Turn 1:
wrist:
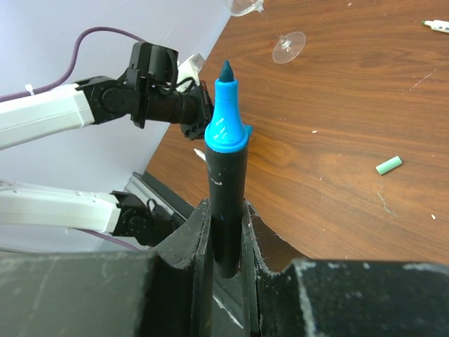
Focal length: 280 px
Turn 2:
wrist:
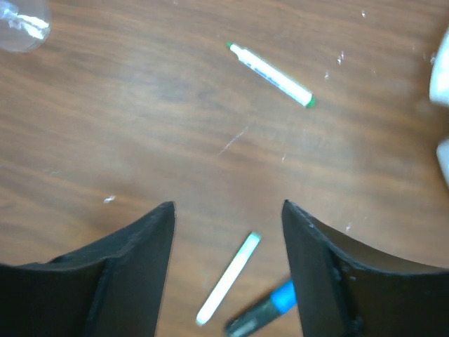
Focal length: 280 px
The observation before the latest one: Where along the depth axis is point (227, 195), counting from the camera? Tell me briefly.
Along the camera's viewing axis, point (227, 195) is 108 millimeters out.
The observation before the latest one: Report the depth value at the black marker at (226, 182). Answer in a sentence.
Relative to the camera, the black marker at (226, 182) sits at a depth of 104 millimeters.
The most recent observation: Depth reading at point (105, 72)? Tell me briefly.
Point (105, 72) has a depth from the camera of 302 millimeters.
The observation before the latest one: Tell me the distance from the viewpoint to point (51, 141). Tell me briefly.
Along the camera's viewing axis, point (51, 141) is 660 millimeters out.
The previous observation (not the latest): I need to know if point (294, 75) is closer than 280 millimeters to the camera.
No.
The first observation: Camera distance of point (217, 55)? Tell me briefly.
The scene depth at point (217, 55) is 773 millimeters.
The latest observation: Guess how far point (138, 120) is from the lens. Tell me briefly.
Point (138, 120) sits 306 millimeters from the camera.
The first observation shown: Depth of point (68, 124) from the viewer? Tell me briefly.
Along the camera's viewing axis, point (68, 124) is 380 millimeters out.
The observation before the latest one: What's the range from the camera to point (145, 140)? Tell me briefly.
The distance from the camera to point (145, 140) is 806 millimeters.
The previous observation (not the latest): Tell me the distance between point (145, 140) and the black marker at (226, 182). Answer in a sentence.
The Euclidean distance from point (145, 140) to the black marker at (226, 182) measures 749 millimeters.
